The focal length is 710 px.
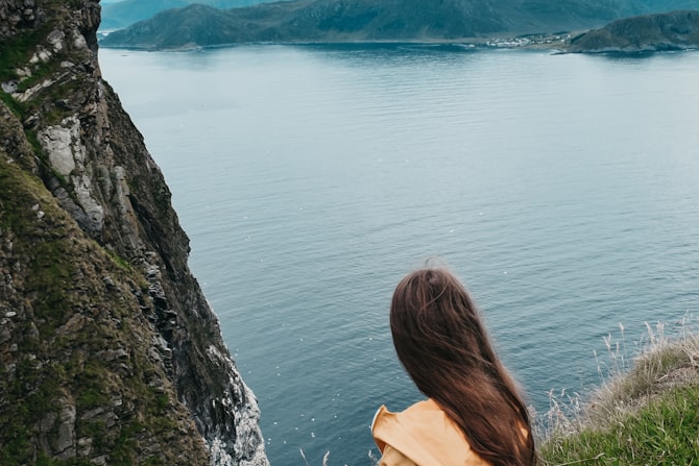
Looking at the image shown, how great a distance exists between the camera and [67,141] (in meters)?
25.4

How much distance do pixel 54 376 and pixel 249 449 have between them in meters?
15.1

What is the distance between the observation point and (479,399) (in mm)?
4328

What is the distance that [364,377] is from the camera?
4024 cm

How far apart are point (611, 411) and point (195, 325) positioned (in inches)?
1049

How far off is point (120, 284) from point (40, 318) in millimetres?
3283

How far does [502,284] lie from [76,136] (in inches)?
1357

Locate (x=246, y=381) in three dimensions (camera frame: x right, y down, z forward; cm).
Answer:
(-593, 854, 3995)

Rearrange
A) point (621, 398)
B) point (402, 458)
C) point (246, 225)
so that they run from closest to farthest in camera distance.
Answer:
1. point (402, 458)
2. point (621, 398)
3. point (246, 225)

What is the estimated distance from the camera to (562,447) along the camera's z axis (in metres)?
7.36

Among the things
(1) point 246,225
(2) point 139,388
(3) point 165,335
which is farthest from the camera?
(1) point 246,225

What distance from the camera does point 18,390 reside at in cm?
1968

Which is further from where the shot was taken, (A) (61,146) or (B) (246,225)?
(B) (246,225)

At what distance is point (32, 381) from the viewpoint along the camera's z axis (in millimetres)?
19925

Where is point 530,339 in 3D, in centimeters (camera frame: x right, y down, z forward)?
(1084, 646, 4348)

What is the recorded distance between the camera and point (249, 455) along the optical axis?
33.1 meters

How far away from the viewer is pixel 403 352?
4557 millimetres

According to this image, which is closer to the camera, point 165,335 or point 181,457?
point 181,457

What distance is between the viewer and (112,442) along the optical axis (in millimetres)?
20485

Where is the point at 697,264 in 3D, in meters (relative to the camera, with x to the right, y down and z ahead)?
(25.96, 2.45, 55.61)

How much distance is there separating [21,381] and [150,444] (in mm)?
4339

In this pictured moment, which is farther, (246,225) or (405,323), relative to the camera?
(246,225)

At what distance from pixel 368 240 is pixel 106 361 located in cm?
4228
